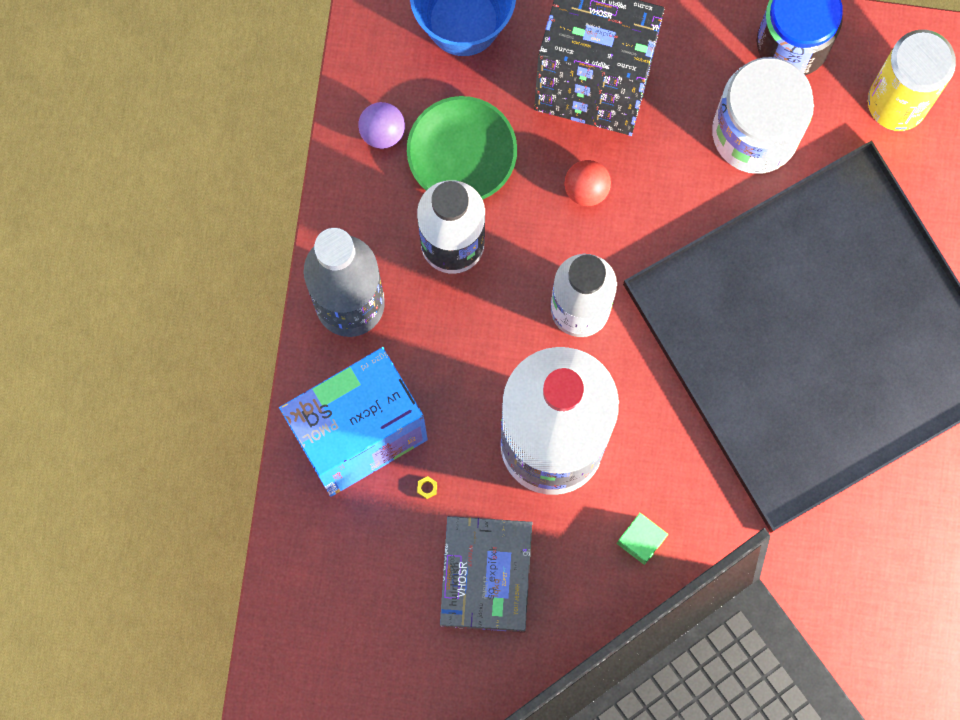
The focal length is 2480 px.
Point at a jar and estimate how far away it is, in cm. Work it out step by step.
Pixel: (800, 31)
Edges: (764, 16), (833, 42)
Span in pixels = √((833 − 764)² + (42 − 16)²) = 74 px
Actual span ≈ 6.2 cm
Distance from the camera = focal length × actual span / span in pixels = 2480 × 6.2 / 74 = 207.8 cm
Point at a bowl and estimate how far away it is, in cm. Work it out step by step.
Pixel: (462, 145)
Edges: (408, 137), (516, 154)
Span in pixels = √((516 − 408)² + (154 − 137)²) = 109 px
Actual span ≈ 9.5 cm
Distance from the camera = focal length × actual span / span in pixels = 2480 × 9.5 / 109 = 216.1 cm
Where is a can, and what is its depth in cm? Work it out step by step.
Pixel: (911, 79)
Edges: (885, 63), (937, 97)
Span in pixels = √((937 − 885)² + (97 − 63)²) = 62 px
Actual span ≈ 5.2 cm
Distance from the camera = focal length × actual span / span in pixels = 2480 × 5.2 / 62 = 208.0 cm
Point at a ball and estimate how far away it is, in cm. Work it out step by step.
Pixel: (381, 125)
Edges: (365, 109), (397, 141)
Span in pixels = √((397 − 365)² + (141 − 109)²) = 45 px
Actual span ≈ 3.8 cm
Distance from the camera = focal length × actual span / span in pixels = 2480 × 3.8 / 45 = 209.4 cm
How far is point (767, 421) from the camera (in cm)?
211.3
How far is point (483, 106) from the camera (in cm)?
214.5
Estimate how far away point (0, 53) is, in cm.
300.2
